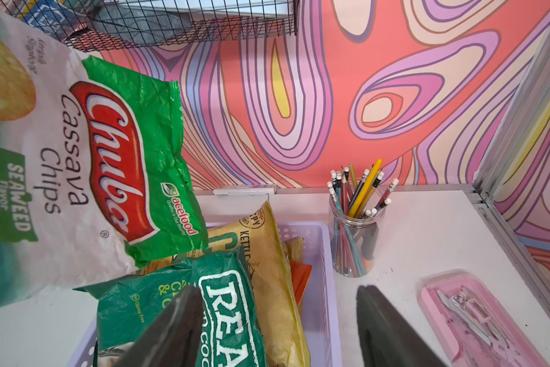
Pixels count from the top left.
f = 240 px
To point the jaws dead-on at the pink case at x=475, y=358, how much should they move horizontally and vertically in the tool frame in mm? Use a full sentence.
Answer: The move is 256 millimetres to the right and 278 millimetres down.
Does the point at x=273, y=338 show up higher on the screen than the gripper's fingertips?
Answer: No.
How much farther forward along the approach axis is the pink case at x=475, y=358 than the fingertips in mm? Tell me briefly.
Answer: The pink case at x=475, y=358: 119 millimetres.
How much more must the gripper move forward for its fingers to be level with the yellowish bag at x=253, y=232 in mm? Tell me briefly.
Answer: Approximately 210 millimetres.
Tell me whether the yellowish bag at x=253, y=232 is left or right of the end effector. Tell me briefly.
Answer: Left, that's it.
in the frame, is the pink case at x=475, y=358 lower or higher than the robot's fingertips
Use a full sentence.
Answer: In the frame, the pink case at x=475, y=358 appears lower than the robot's fingertips.
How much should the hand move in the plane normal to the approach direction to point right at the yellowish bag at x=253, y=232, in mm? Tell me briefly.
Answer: You'd move 48 millimetres to the left and 154 millimetres down.
